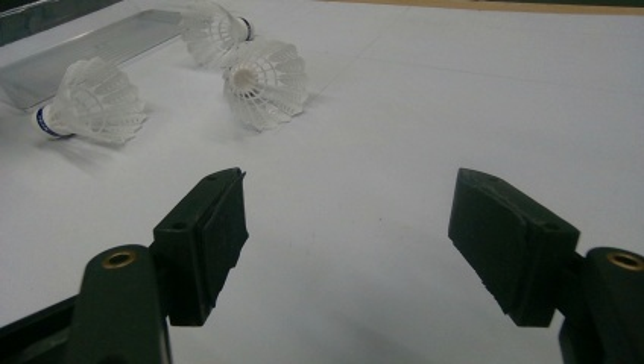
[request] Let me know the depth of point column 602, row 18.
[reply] 0.327 m
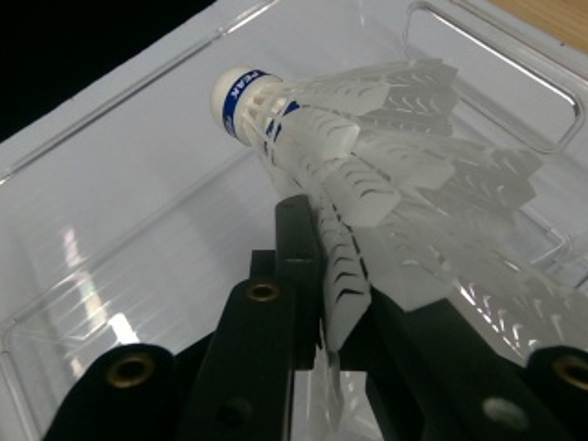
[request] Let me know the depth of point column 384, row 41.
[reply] 0.254 m
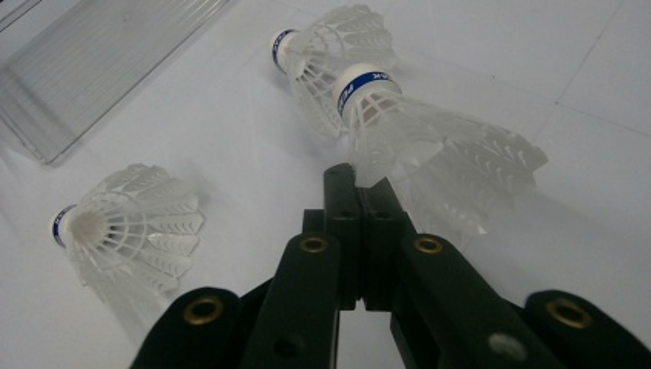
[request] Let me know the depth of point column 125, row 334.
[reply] 0.165 m
